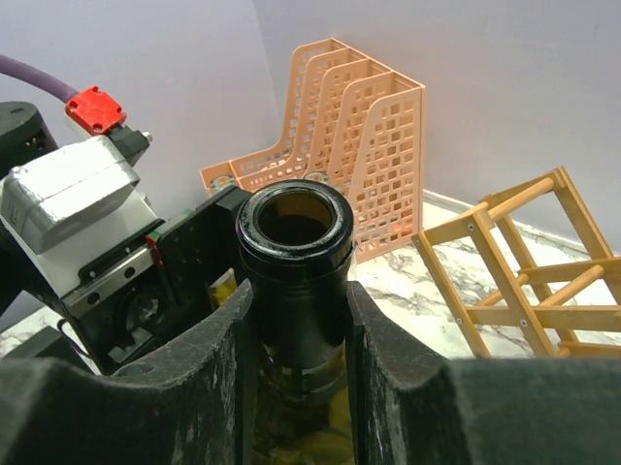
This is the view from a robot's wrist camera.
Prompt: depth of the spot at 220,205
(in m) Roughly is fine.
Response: 0.23 meters.

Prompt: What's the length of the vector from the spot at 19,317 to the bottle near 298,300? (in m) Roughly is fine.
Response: 0.85 meters.

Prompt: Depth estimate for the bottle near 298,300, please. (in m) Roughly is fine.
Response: 0.11 meters.

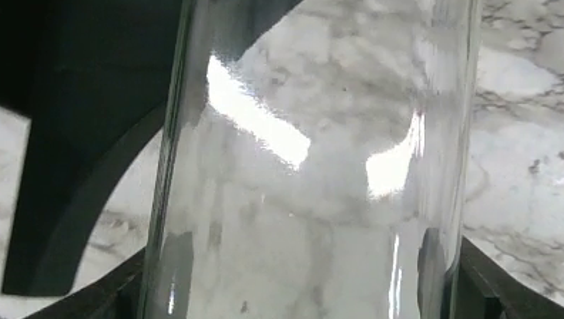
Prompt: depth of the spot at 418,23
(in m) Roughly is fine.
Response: 0.12 meters.

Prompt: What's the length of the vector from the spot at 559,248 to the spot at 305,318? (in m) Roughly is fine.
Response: 0.28 meters.

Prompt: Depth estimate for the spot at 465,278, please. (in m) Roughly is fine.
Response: 0.11 meters.

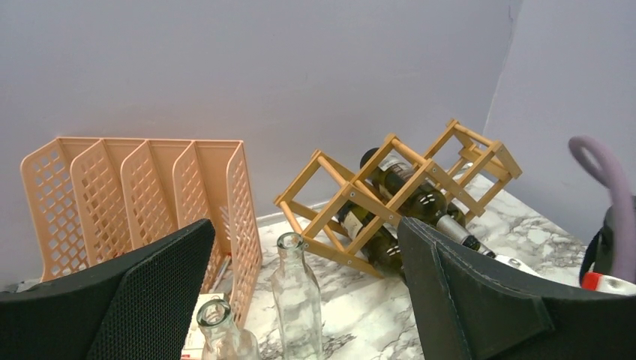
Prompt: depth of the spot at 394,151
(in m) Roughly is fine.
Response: 0.67 meters.

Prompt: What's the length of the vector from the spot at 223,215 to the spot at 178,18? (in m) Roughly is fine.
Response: 0.34 meters.

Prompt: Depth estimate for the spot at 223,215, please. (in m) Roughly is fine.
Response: 0.61 meters.

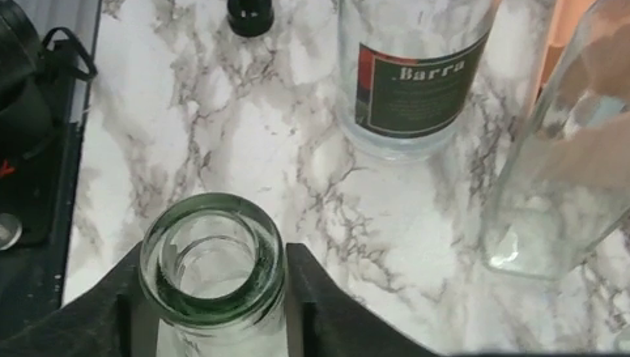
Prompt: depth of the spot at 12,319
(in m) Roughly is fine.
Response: 0.36 meters.

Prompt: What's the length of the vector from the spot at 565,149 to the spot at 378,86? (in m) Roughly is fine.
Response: 0.12 meters.

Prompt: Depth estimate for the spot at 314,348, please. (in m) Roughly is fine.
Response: 0.09 meters.

